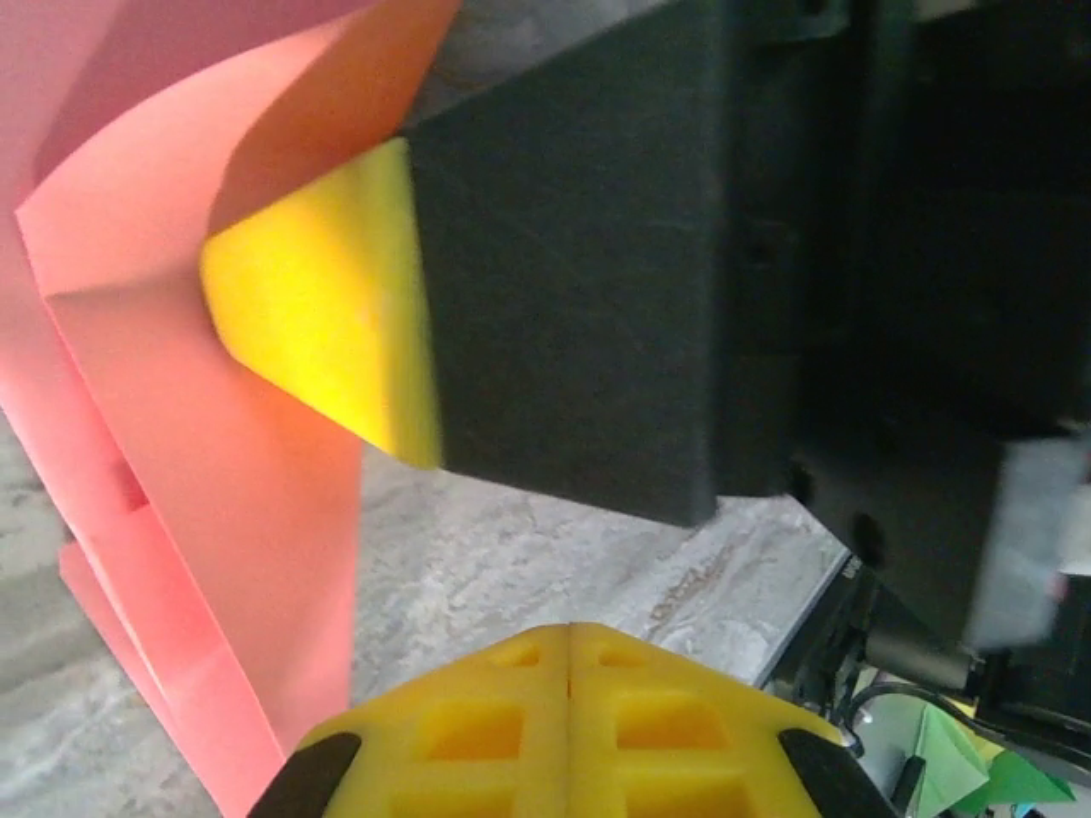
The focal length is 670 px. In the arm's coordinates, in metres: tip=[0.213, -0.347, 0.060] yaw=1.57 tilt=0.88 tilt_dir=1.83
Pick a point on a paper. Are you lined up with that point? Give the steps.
Paper: at (205, 512)
Going straight down, the gripper lands at: (371, 561)
Error right in the image ~ -0.027 m
Error up in the image ~ 0.018 m
Image right, in the arm's axes = (cos(yaw), sin(yaw)) = (cos(1.57), sin(1.57)) = (0.001, 1.000)
Image up, in the arm's axes = (-sin(yaw), cos(yaw)) = (-1.000, 0.001)
Move = error right * image right + error up * image up = -0.027 * (0.001, 1.000) + 0.018 * (-1.000, 0.001) = (-0.018, -0.027) m
Target = tip + move = (0.213, -0.347) + (-0.018, -0.027) = (0.195, -0.374) m
Length of the move = sqrt((-0.018)**2 + (-0.027)**2) = 0.032 m
Lined up (within 0.02 m)? 0.032 >= 0.02, so no
